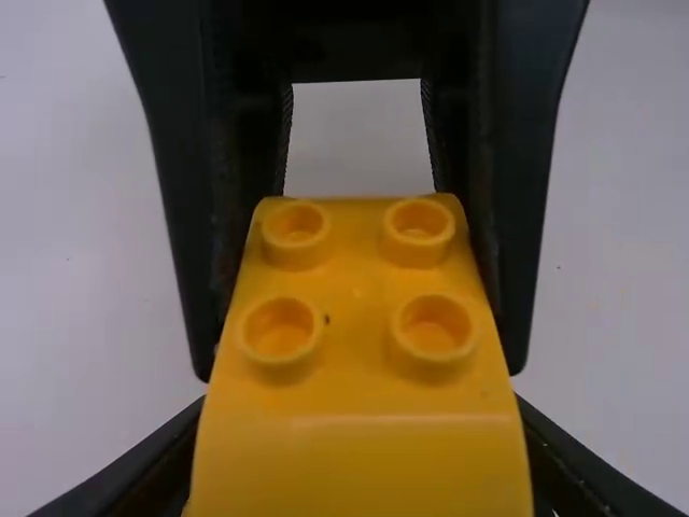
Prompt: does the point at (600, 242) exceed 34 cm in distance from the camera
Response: no

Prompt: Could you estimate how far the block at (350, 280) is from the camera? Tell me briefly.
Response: 6.4 cm or so.

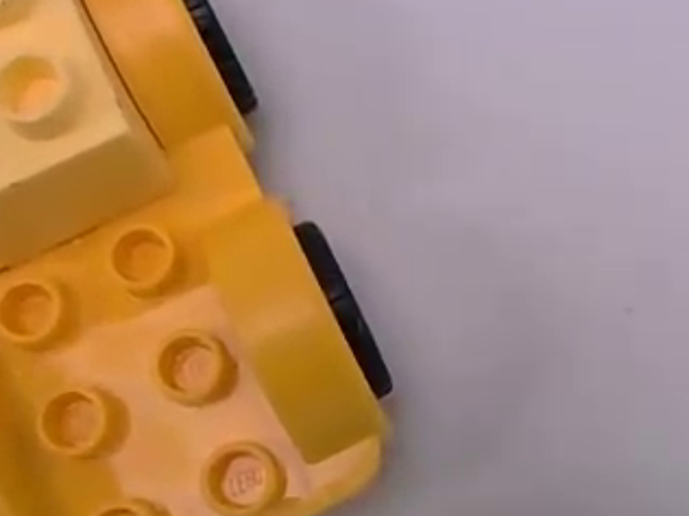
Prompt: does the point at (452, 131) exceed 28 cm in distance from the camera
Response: no

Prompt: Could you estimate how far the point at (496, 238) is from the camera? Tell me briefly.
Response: 13.3 cm or so.

